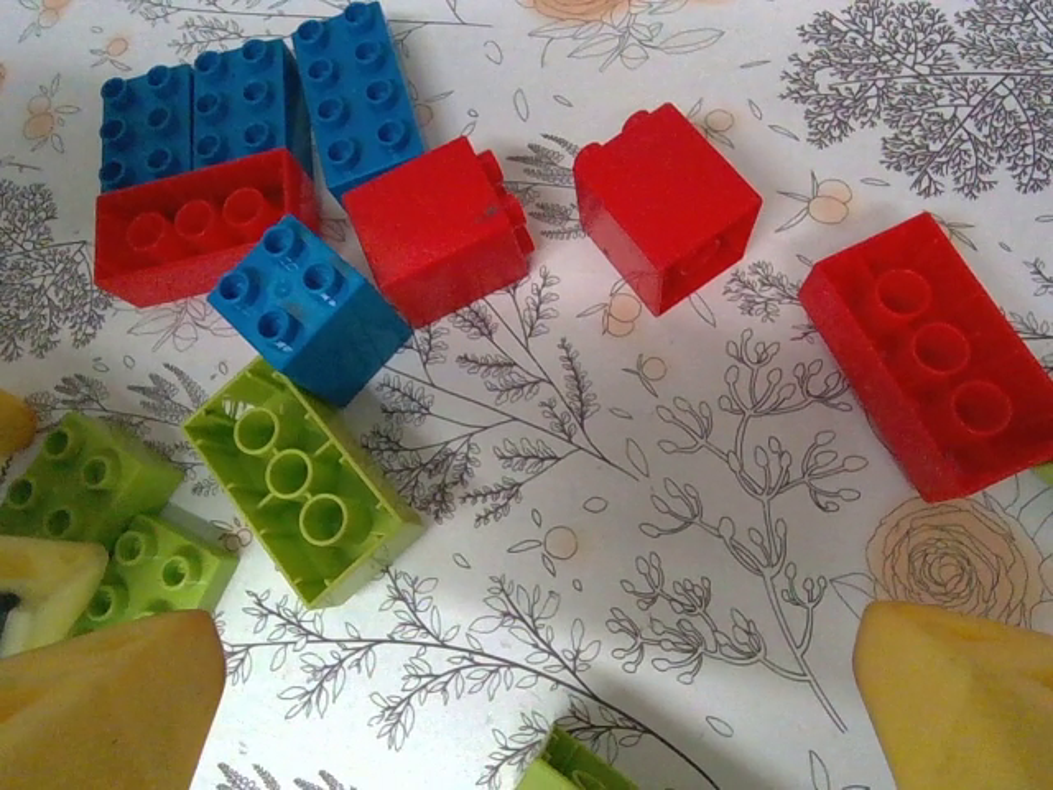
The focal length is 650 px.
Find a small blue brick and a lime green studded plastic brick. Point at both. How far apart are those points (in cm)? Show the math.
Small blue brick: at (316, 320), depth: about 15.9 cm
Lime green studded plastic brick: at (331, 522), depth: about 17.0 cm
Offset across the image: about 5.2 cm
Depth offset = 17.0 - 15.9 = 1.1 cm
Straight-line distance = sqrt(offset across the image^2 + depth offset^2) = sqrt(5.2^2 + 1.1^2) = 5.3 cm
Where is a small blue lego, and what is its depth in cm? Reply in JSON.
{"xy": [250, 107], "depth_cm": 20.2}
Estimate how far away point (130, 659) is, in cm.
7.5
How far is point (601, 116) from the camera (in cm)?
20.6
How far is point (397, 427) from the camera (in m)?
0.189
